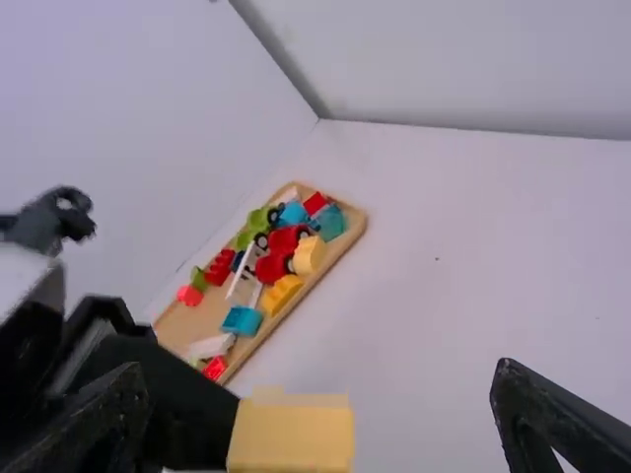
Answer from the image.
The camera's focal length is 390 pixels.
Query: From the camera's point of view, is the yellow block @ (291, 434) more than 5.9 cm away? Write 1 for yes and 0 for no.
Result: 1
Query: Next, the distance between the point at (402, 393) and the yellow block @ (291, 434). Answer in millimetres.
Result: Approximately 245 mm.
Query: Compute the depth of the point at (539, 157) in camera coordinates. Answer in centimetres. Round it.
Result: About 40 cm from the camera.
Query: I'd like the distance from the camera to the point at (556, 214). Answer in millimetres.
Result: Approximately 341 mm.
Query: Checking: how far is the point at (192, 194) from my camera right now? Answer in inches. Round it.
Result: 30 in, roughly.
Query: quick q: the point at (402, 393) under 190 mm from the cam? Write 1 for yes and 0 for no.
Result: 0
